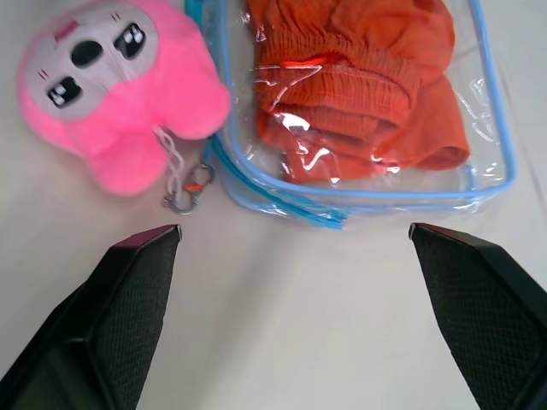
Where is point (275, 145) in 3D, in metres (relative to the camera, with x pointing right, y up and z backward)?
(0.004, 0.036, -0.204)

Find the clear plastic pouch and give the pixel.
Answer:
[360, 192]

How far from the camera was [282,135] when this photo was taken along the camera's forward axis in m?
0.199

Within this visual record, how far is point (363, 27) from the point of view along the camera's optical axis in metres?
0.208

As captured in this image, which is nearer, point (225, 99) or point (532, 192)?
point (225, 99)

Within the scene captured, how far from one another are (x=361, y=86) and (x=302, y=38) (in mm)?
48

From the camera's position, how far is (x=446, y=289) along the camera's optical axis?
0.082 meters

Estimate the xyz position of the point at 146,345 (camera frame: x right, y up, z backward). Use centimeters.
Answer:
(-2.7, -3.1, -7.4)

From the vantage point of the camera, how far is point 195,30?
0.161m

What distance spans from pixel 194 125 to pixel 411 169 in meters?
0.157

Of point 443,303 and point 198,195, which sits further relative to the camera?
point 198,195

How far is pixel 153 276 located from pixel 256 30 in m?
0.189

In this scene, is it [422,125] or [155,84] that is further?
[422,125]

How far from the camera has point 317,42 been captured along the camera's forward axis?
0.200 metres

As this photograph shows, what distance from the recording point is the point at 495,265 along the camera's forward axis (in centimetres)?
6.8

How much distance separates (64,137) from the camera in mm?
151

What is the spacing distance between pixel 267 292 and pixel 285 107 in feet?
0.362

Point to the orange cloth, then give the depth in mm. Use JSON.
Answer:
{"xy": [360, 85], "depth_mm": 193}

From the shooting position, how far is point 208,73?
162 millimetres
